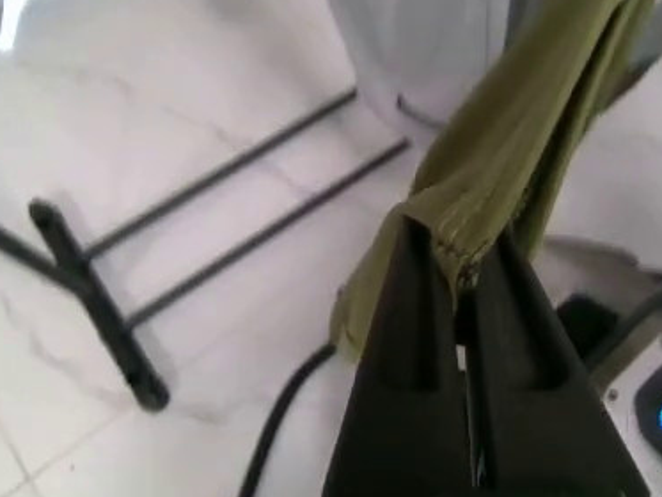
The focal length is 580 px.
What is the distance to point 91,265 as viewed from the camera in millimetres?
983

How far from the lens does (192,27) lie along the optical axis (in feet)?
3.81

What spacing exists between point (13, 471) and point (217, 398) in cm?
29.1

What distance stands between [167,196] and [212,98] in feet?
0.69

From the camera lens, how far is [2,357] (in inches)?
36.79

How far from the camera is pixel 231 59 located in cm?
113.1

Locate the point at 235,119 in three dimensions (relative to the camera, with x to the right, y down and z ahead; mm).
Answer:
(-171, -235, 1079)

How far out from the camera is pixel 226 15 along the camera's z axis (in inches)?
46.12

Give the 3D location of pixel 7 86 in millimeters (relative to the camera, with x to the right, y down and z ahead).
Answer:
(-591, -301, 1125)

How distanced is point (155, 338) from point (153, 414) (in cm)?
11.4

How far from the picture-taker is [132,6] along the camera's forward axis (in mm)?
1186

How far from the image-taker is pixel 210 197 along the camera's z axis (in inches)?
40.05

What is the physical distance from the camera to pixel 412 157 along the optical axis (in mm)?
1019

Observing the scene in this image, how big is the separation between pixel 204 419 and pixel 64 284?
0.28 metres

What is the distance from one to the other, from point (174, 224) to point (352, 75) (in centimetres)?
42.6

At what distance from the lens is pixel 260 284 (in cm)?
95.6

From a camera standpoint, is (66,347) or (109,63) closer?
(66,347)

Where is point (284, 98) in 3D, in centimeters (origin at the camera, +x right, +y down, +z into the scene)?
(-8.3, -28.0, 109.2)

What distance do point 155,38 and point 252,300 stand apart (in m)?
0.58
